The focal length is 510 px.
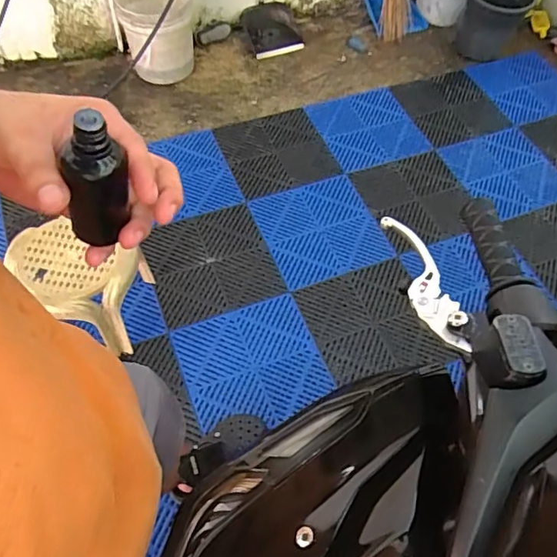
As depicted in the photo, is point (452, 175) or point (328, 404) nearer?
point (328, 404)

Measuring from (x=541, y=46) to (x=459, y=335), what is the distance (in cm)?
239.5

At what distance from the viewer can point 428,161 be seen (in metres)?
1.958

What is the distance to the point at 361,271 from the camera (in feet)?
5.546

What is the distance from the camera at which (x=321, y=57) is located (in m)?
2.275

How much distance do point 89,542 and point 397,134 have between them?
1.869 metres

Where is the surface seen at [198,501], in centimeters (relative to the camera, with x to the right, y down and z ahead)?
(-8.6, 23.9, 54.7)

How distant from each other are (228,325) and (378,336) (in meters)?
0.459

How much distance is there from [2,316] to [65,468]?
0.110 m

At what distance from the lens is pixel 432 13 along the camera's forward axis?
2.296 meters

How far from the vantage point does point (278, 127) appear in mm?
1949

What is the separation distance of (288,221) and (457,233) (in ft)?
1.923

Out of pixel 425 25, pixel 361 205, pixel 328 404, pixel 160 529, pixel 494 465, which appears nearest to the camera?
pixel 494 465

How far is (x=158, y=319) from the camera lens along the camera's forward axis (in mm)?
1531

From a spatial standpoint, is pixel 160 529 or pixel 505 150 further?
pixel 505 150

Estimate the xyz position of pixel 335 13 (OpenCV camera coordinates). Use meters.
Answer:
(0.258, -1.194, 2.302)

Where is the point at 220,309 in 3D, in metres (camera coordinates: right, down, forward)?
(-0.179, 0.096, 1.574)

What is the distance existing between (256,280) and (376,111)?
89.5 centimetres

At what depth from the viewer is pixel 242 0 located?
6.624 ft

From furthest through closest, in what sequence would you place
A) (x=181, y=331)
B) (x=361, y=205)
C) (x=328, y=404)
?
(x=361, y=205) > (x=181, y=331) > (x=328, y=404)

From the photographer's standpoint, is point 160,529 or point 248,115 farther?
point 248,115

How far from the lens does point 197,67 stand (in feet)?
6.760

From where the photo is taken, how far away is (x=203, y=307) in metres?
1.568
